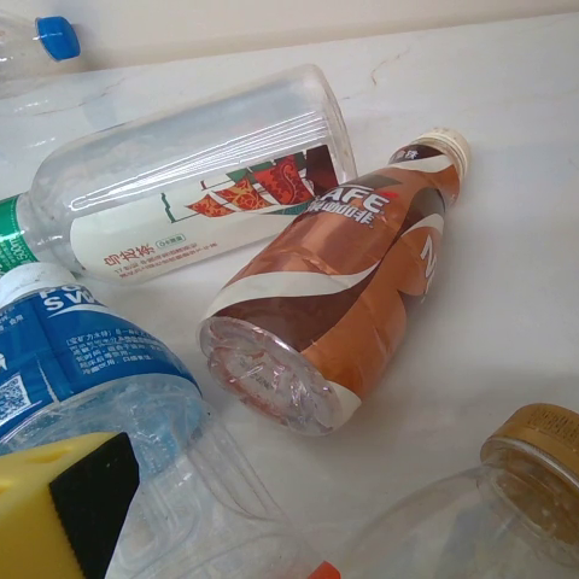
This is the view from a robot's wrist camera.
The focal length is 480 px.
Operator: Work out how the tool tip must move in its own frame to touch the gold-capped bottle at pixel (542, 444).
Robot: It's 47 mm to the right, 20 mm down and 24 mm forward in the gripper's frame.
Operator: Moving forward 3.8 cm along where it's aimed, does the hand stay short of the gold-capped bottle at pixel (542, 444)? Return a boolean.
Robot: False
